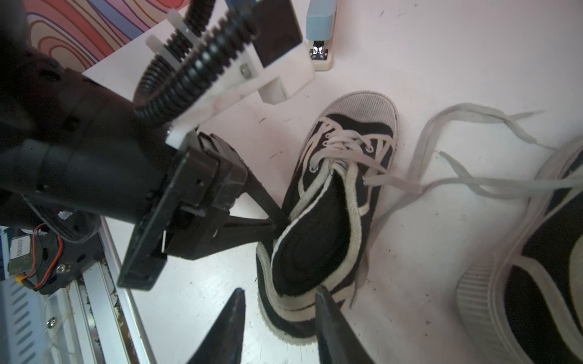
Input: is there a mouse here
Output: no
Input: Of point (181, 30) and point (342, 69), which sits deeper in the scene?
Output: point (342, 69)
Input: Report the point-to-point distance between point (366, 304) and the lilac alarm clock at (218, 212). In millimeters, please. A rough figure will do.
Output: I can't see the lilac alarm clock here.
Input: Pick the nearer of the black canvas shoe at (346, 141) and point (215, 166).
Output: point (215, 166)
